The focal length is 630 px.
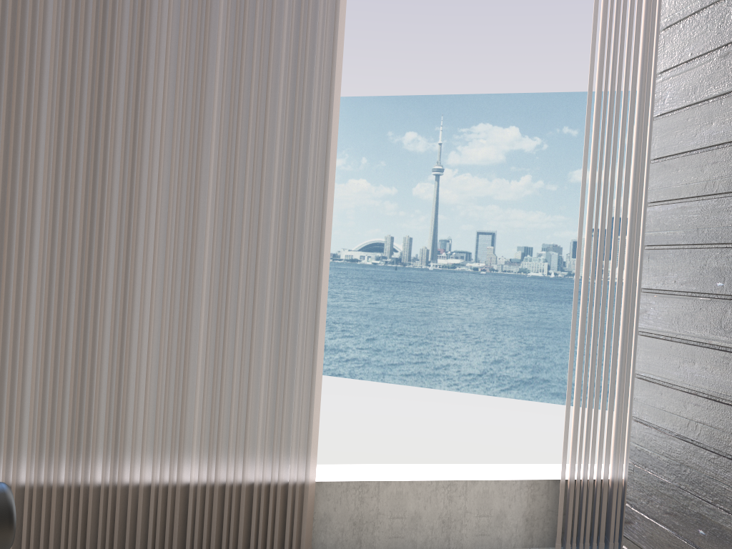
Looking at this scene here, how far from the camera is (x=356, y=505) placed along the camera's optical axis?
88.9 inches

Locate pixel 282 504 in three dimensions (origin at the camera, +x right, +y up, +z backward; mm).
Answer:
(-283, -774, -2135)

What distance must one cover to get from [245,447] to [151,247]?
0.72 meters

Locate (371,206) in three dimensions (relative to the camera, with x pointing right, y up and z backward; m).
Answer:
(0.28, 3.49, -32.75)

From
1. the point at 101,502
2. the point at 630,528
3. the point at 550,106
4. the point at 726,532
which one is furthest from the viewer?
the point at 550,106

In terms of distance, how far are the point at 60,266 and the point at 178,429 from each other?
2.07ft

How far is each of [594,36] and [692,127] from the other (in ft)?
2.56

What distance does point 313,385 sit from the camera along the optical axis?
84.0 inches

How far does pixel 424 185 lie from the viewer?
105 ft

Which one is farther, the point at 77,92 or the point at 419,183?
the point at 419,183

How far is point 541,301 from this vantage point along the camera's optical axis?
98.8 ft

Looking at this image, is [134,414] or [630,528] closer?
[630,528]

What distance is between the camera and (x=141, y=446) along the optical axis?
205cm

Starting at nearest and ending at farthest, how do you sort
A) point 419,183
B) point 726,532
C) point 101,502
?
point 726,532 → point 101,502 → point 419,183

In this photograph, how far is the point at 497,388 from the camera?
3073cm

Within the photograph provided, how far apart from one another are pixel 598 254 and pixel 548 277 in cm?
2872

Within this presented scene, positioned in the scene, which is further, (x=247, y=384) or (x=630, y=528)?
(x=247, y=384)

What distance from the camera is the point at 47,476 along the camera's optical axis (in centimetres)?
197

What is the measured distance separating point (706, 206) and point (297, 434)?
1.42 metres

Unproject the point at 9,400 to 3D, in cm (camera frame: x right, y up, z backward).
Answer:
(-109, -39, -194)

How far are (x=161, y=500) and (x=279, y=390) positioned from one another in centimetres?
51

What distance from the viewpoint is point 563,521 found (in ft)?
7.98

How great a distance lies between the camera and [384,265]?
107 ft
